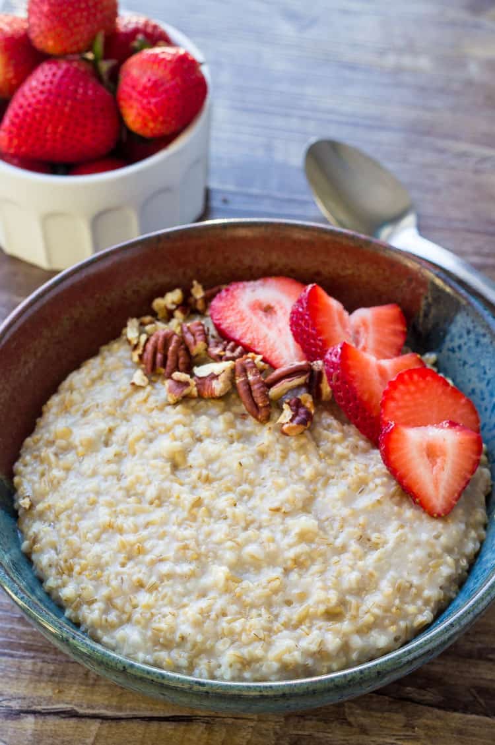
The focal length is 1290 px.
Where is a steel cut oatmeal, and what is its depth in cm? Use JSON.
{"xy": [230, 532], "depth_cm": 40.7}
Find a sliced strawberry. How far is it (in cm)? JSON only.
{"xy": [426, 401], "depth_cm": 43.1}
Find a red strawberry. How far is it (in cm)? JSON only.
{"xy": [431, 462], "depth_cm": 42.0}
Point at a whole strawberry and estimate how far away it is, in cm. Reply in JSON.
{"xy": [160, 91], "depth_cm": 49.7}
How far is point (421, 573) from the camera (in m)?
0.404
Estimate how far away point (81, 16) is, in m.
0.506
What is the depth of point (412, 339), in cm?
48.2
